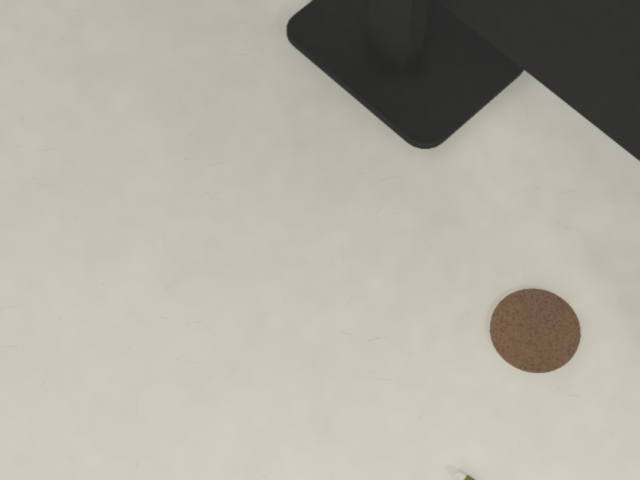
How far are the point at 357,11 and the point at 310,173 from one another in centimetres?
20.2

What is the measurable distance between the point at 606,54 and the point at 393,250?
29.2 centimetres

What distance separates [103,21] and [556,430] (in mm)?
645

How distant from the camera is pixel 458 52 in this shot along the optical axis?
4.575ft

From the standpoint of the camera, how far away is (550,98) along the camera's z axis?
138.0 cm

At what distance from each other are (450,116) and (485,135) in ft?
0.135

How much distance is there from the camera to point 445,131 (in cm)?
134.9

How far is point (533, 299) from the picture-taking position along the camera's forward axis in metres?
1.270

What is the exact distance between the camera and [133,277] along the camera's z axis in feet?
4.213

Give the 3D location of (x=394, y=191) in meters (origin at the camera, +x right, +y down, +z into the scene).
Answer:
(0.075, -0.049, 1.329)

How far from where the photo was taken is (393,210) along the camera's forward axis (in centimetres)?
131.9

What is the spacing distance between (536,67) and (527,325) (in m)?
0.244

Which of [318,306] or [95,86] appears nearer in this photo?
[318,306]

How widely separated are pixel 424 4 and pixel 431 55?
102 mm

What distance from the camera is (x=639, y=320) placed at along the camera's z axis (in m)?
1.264

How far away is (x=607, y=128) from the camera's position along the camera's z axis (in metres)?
1.211

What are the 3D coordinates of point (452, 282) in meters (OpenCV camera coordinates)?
(0.129, 0.041, 1.282)

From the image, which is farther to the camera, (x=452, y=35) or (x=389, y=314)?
(x=452, y=35)

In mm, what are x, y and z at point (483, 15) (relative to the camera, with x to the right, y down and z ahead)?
(154, -211, 1244)

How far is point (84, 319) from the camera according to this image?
126.4 centimetres
